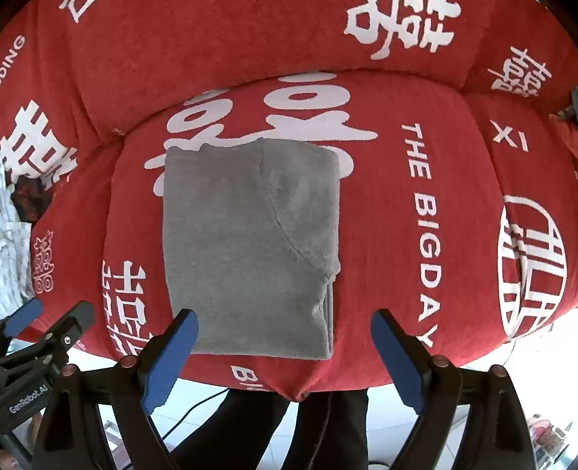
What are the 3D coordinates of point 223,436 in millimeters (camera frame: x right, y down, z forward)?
(-114, 355, 294)

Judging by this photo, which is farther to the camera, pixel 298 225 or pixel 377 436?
pixel 377 436

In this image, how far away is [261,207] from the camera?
0.263 metres

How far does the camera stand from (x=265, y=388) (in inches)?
12.33

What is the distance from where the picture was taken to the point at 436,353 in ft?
0.876

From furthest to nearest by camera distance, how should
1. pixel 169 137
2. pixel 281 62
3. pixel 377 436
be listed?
pixel 377 436
pixel 169 137
pixel 281 62

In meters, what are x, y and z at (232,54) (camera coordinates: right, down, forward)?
(-0.083, -0.274, 0.275)

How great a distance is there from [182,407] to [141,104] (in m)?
1.391

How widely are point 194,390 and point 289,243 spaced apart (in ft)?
3.797

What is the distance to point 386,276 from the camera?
0.279 meters

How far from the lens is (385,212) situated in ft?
0.956

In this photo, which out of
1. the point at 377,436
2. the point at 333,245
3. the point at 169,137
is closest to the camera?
the point at 333,245

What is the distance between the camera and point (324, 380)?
0.935 feet

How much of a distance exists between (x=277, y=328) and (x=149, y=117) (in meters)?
0.493

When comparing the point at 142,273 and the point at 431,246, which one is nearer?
the point at 431,246

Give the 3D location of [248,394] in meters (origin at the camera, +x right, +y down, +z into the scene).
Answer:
(-0.092, 0.366, 0.453)

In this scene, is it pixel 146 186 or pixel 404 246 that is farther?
pixel 146 186

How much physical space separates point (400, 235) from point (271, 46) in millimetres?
325

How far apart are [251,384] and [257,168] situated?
0.315m

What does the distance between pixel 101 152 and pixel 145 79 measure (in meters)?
0.275

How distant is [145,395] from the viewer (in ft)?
0.195

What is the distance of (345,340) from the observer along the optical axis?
0.274 m

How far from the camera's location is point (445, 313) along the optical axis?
0.862 ft
